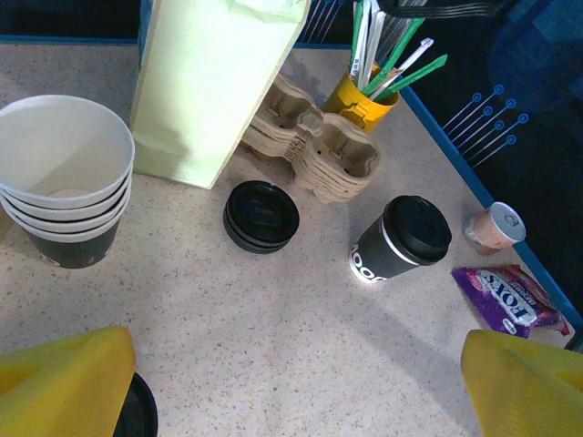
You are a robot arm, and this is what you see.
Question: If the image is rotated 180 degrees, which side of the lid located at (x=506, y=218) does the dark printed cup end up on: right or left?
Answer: Right

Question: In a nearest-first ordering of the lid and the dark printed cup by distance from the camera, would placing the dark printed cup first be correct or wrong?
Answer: Correct

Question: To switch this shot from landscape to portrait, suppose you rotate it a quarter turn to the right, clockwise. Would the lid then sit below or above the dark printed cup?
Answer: Below

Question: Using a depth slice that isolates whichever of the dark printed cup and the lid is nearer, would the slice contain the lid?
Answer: No

